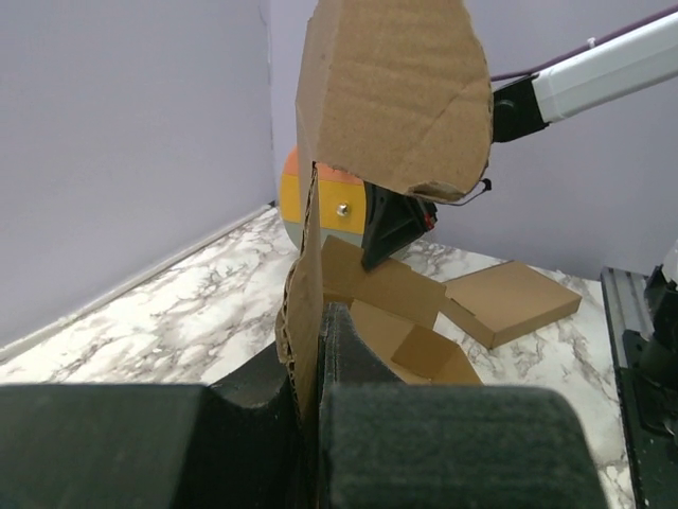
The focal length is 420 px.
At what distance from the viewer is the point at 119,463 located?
2.9 cm

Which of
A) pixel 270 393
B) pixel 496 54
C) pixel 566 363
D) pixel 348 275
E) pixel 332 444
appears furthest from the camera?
pixel 496 54

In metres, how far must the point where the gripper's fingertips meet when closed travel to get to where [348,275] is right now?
0.332

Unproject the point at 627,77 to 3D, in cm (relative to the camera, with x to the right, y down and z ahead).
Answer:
(27.3, -17.5, 39.4)

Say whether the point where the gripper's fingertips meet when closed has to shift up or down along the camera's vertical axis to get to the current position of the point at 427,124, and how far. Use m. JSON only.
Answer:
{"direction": "up", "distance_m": 0.048}

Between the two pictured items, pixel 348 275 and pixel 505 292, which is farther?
pixel 505 292

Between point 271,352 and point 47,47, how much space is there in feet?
2.006

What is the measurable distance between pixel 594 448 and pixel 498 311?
0.695 feet

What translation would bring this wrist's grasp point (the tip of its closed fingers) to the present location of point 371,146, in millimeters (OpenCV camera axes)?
(14, -45, -53)

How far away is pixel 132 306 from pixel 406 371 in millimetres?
423

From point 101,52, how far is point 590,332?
0.818 m

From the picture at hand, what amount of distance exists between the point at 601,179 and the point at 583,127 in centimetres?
10.0

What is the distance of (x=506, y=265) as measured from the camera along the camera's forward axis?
729 mm

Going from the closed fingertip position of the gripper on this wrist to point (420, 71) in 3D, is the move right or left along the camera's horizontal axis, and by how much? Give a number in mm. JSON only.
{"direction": "right", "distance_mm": 24}

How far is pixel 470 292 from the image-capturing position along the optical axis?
651 mm

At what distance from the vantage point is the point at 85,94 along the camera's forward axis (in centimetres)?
56.5

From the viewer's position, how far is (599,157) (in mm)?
721

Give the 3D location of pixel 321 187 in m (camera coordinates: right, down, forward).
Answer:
(-0.034, -0.114, 0.652)

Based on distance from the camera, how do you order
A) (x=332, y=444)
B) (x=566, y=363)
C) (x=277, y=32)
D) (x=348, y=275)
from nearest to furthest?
1. (x=332, y=444)
2. (x=348, y=275)
3. (x=566, y=363)
4. (x=277, y=32)

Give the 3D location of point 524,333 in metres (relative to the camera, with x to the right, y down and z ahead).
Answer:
(0.268, 0.108, 0.609)

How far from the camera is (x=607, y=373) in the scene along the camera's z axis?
54.8 cm

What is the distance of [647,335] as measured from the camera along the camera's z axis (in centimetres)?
62.2

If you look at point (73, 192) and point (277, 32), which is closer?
point (73, 192)

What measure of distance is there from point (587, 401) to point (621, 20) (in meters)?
0.570

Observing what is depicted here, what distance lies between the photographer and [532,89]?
0.422m

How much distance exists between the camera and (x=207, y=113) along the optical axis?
777 millimetres

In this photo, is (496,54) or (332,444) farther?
(496,54)
